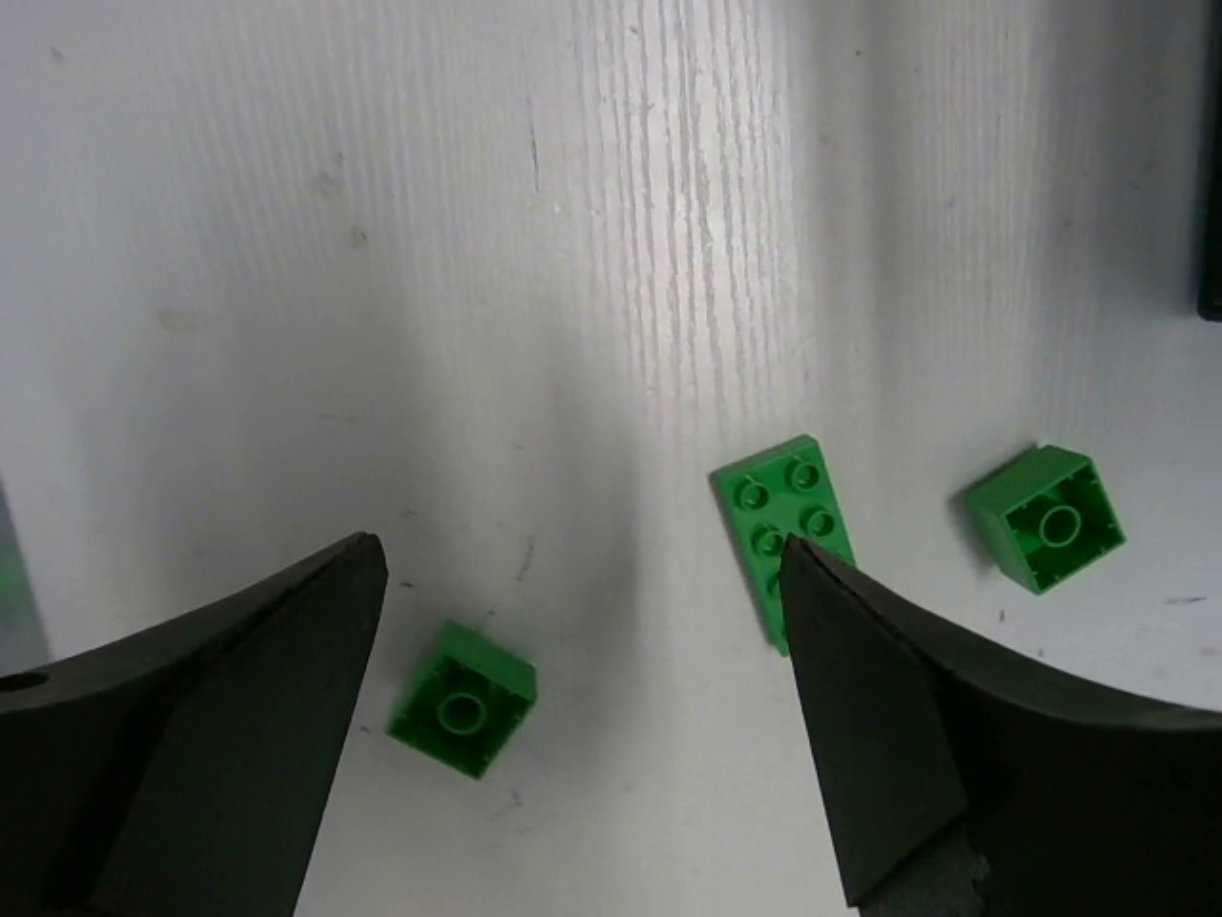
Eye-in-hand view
Query: A caption banner slides in from one edge of the photo. From which edge, bottom or top, must it come to cover the small dark green lego at [472, 692] before the green brick at [774, 495]?
Result: Bottom.
Query: With x increasing rightward in the image, would sorting the list [the green brick at [774, 495], the small dark green lego at [472, 692]] by ascending x leave it unchanged?
Result: No.
Query: If I drag the small dark green lego at [472, 692] straight away from the green brick at [774, 495], which way does it move in the image, right or left?
Result: Left.
